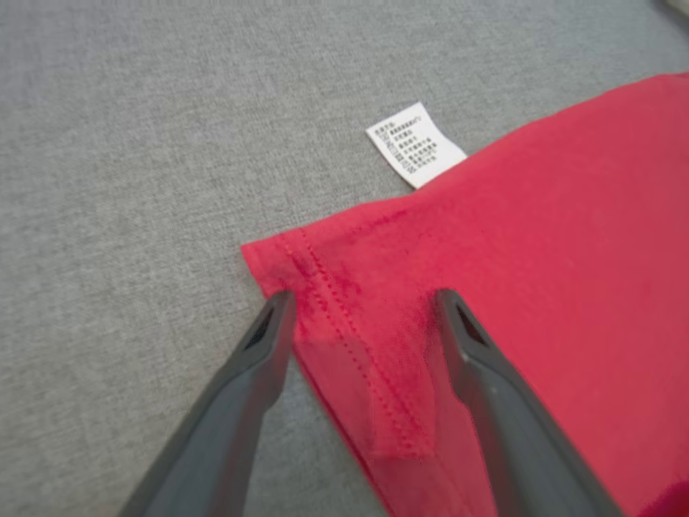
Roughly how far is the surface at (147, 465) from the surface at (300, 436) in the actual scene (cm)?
3.7 cm

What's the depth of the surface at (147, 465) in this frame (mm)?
90 mm

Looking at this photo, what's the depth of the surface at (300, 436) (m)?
0.096 m

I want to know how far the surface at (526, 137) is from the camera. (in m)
0.130 m

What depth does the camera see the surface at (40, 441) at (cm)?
8.9 cm

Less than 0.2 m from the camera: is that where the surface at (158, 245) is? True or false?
true

